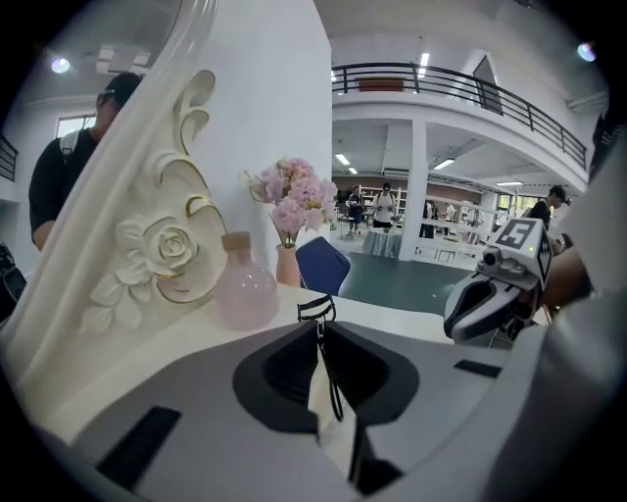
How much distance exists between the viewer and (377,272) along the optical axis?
213.6 cm

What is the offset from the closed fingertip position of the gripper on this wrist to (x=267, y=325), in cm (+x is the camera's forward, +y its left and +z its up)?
(5.3, 6.6, -3.7)

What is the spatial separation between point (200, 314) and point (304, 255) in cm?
41.1

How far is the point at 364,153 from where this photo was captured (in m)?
3.527

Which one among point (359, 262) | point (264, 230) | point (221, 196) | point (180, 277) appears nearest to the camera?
point (180, 277)

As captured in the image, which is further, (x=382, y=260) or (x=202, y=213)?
(x=382, y=260)

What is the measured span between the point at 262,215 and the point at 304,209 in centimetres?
17.2

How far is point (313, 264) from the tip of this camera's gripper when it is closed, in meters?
0.472

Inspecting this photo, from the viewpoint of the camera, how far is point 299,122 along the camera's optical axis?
14.59 inches

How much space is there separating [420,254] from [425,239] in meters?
0.315

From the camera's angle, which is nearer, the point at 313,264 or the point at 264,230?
the point at 264,230

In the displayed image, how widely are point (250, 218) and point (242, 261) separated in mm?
151

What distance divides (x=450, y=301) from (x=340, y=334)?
17.8 centimetres

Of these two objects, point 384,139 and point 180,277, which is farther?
point 384,139

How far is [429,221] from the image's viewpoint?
2.351m

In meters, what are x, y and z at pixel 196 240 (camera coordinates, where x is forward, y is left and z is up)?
(0.151, 0.145, 0.011)

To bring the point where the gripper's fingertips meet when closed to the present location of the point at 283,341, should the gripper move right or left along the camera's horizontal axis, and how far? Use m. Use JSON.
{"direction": "left", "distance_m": 0.026}

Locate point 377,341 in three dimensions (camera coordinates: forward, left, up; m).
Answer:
(0.073, -0.035, -0.052)

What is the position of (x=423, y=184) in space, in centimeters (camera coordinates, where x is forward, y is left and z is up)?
(189.5, -167.2, 101.4)

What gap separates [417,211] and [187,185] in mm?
2730

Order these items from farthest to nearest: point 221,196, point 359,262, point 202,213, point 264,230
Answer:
point 359,262 > point 264,230 > point 221,196 > point 202,213

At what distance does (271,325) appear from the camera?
16.4 centimetres

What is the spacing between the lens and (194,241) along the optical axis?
146 mm

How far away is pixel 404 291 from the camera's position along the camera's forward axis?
1640 millimetres

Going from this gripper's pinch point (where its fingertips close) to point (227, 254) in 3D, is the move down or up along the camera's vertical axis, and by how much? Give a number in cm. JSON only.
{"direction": "up", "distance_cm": 4.9}

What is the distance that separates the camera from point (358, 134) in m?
2.684

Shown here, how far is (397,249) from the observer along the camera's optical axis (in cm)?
260.7
